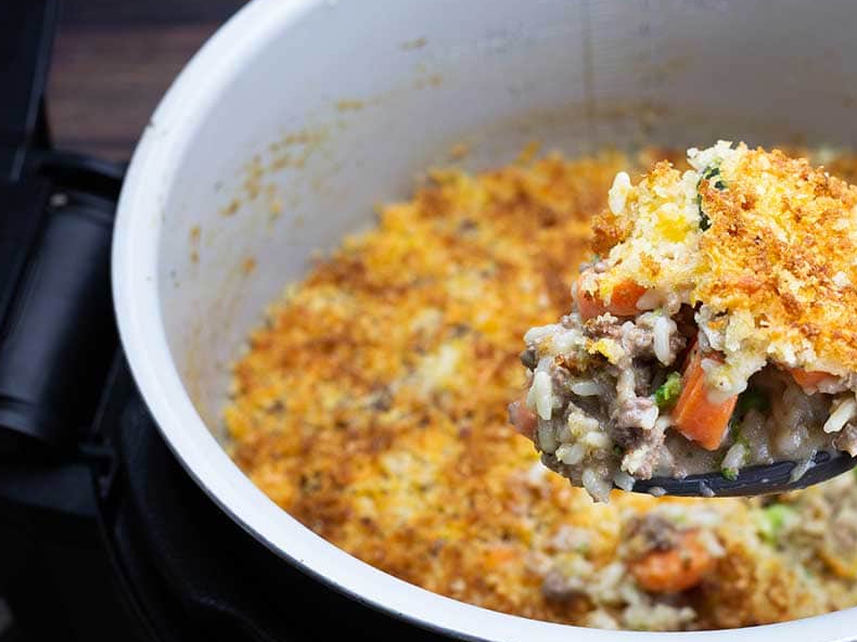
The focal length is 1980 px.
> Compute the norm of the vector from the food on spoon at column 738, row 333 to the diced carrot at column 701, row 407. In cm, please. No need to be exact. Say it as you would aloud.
Two centimetres
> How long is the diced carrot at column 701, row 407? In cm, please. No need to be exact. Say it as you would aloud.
Two centimetres
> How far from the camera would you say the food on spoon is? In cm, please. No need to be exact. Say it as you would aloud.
Thirty-six centimetres
